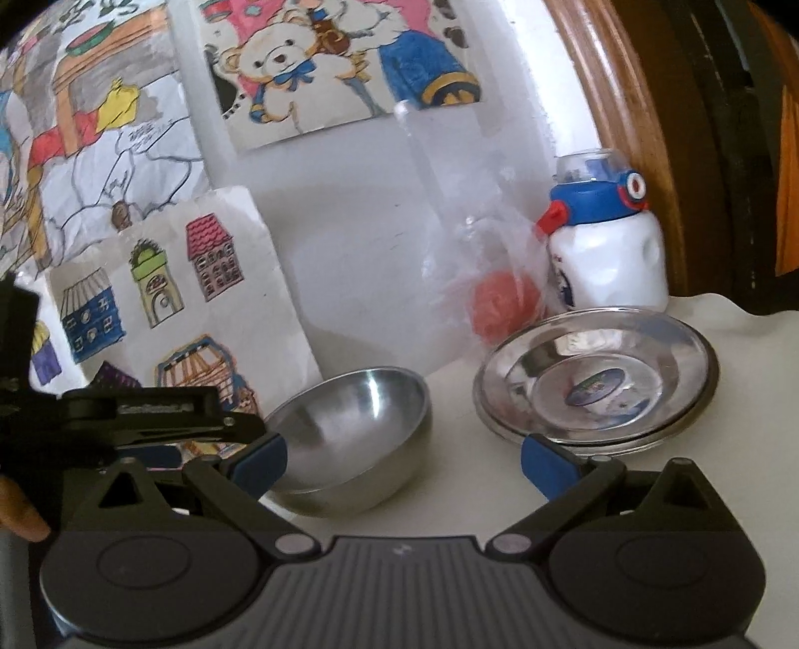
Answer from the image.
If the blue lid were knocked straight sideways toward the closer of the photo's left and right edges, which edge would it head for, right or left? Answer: Right.
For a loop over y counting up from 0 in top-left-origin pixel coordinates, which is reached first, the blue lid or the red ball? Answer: The blue lid.
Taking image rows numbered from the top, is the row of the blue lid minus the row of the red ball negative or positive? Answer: Negative.
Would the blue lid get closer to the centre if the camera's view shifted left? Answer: No.
